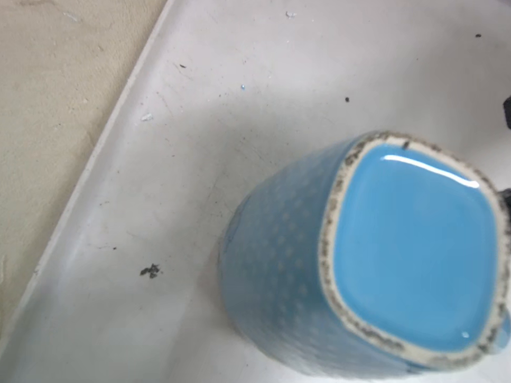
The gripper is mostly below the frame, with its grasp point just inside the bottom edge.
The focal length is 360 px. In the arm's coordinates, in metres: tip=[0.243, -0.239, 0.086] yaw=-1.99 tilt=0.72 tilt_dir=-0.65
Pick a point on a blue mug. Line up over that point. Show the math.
Blue mug: pixel (367, 246)
Spot straight below the gripper: (239, 333)
Gap right in the image ≈ 0.019 m
Gap up in the image ≈ 0.031 m
Image right, in the arm's axes = (cos(yaw), sin(yaw)) = (cos(-1.99), sin(-1.99)) = (-0.407, -0.913)
Image up, in the arm's axes = (-sin(yaw), cos(yaw)) = (0.913, -0.407)
Move = gap right × image right + gap up × image up = 0.019 × (-0.407, -0.913) + 0.031 × (0.913, -0.407) = (0.021, -0.030) m
New position = tip + move = (0.243, -0.239) + (0.021, -0.030) = (0.264, -0.269) m
Length of the move = √(0.021² + (-0.030)²) = 0.037 m
Lined up already (within 0.02 m)? 0.037 ≥ 0.02, so no
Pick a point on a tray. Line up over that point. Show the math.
Tray: pixel (328, 31)
Spot straight below the gripper: (239, 333)
Gap right in the image ≈ 0.056 m
Gap up in the image ≈ 0.163 m
Image right, in the arm's axes = (cos(yaw), sin(yaw)) = (cos(-1.99), sin(-1.99)) = (-0.407, -0.913)
Image up, in the arm's axes = (-sin(yaw), cos(yaw)) = (0.913, -0.407)
Move = gap right × image right + gap up × image up = 0.056 × (-0.407, -0.913) + 0.163 × (0.913, -0.407) = (0.126, -0.117) m
New position = tip + move = (0.243, -0.239) + (0.126, -0.117) = (0.369, -0.356) m
Length of the move = √(0.126² + (-0.117)²) = 0.172 m
Lined up already (within 0.02 m)? 0.172 ≥ 0.02, so no
